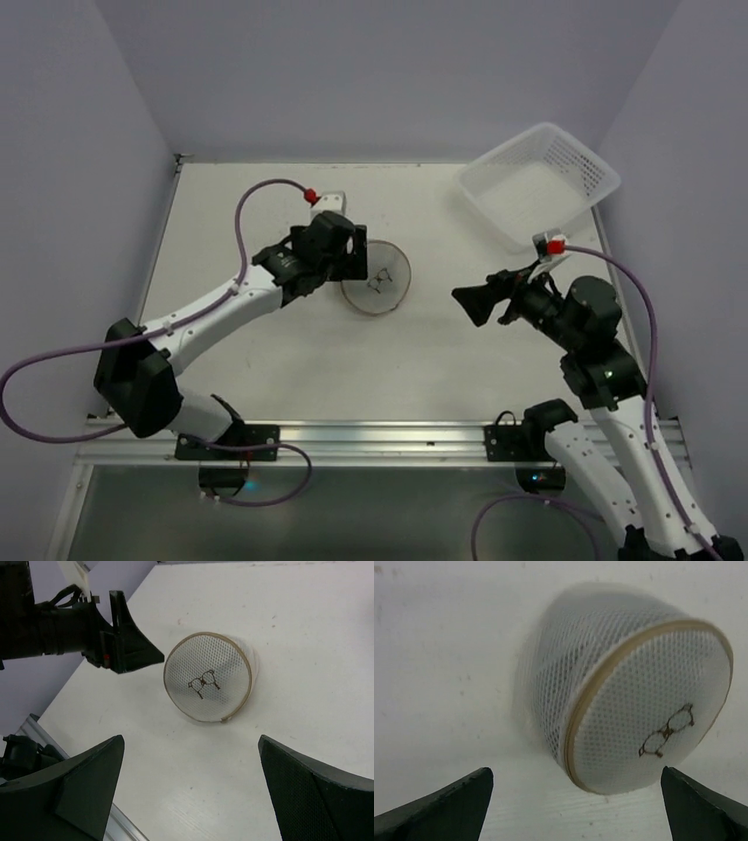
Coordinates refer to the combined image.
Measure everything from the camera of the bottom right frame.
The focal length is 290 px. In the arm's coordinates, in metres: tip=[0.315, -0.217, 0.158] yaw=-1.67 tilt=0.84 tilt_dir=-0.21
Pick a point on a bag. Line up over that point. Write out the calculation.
Bag: at (636, 701)
Spot straight below the gripper: (573, 760)
Gap right in the image ≈ 0.041 m
Gap up in the image ≈ 0.040 m
Image right, in the arm's axes = (cos(yaw), sin(yaw)) = (cos(-1.67), sin(-1.67)) = (-0.099, -0.995)
Image up, in the arm's axes = (-sin(yaw), cos(yaw)) = (0.995, -0.099)
Move = gap right × image right + gap up × image up = 0.041 × (-0.099, -0.995) + 0.040 × (0.995, -0.099) = (0.036, -0.045) m
Goal = tip + move = (0.315, -0.217) + (0.036, -0.045) = (0.351, -0.262) m
Length of the move = √(0.036² + (-0.045)²) = 0.058 m
Lined up before the move (within 0.02 m)? 0.058 ≥ 0.02, so no
